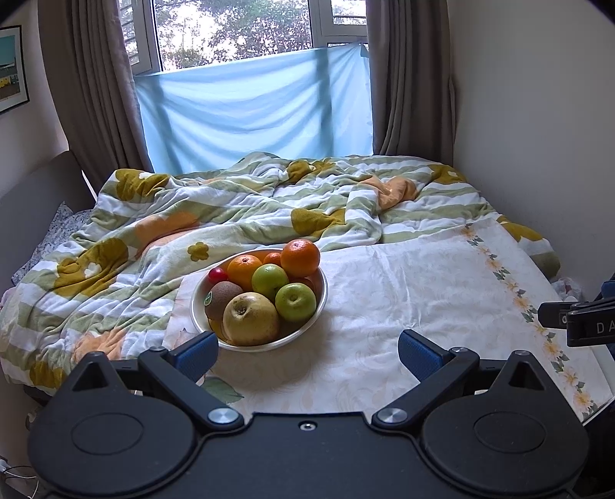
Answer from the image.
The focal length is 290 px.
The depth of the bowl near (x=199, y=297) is 39.9 cm.
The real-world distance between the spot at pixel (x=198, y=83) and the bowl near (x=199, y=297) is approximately 135.8 cm.
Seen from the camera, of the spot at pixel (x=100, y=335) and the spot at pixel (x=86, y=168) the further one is the spot at pixel (x=86, y=168).
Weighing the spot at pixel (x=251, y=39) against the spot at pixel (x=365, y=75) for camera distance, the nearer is the spot at pixel (x=251, y=39).
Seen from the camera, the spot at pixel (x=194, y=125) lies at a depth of 135.0 cm.
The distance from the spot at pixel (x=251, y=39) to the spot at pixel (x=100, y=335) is 148.4 cm.
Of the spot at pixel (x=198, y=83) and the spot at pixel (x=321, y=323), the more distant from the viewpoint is the spot at pixel (x=198, y=83).
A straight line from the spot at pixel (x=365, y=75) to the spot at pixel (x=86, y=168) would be 162.8 cm long.
